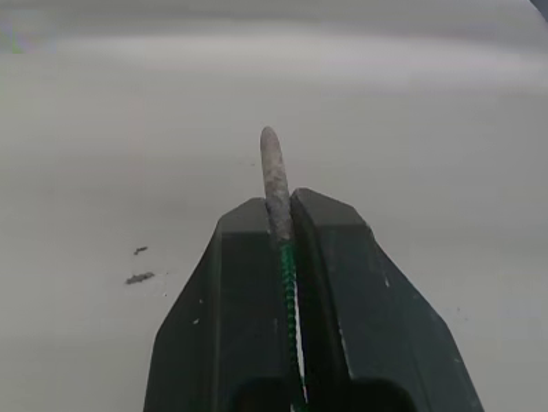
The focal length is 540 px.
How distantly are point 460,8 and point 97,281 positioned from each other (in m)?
0.223

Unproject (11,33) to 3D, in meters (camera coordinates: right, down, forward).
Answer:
(-0.119, -0.078, 0.235)

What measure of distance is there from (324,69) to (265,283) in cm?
16.8

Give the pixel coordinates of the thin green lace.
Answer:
[288, 263]

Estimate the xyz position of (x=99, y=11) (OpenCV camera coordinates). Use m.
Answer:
(-0.084, -0.094, 0.253)

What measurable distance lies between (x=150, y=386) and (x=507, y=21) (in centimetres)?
25.9

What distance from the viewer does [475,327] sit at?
0.141 m

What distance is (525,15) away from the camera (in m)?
0.268

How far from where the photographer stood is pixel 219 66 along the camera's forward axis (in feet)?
0.722

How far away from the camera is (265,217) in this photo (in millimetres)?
86

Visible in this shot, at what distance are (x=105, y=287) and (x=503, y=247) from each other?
0.110 meters

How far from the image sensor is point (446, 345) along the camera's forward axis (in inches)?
2.63

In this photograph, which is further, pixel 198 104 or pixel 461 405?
pixel 198 104

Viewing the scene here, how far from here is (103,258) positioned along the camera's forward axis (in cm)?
14.9

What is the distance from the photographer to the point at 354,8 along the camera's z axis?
266 mm

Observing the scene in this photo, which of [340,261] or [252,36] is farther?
[252,36]

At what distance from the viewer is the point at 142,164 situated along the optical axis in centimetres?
17.6

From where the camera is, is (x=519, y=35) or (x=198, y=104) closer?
(x=198, y=104)
